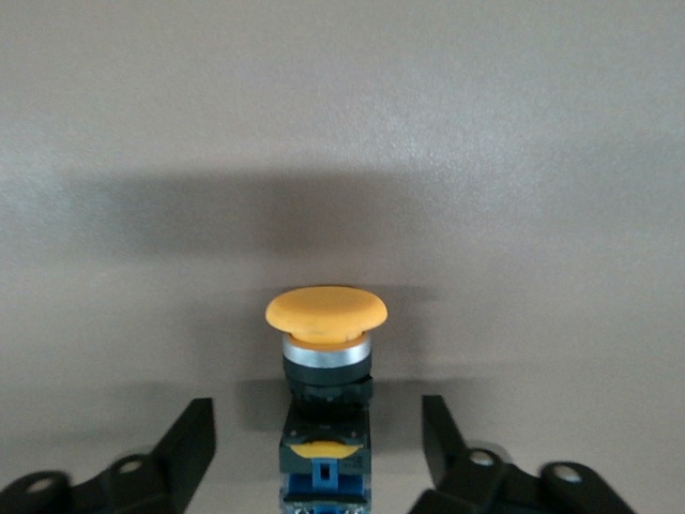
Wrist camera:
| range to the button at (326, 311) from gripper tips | 56 millimeters |
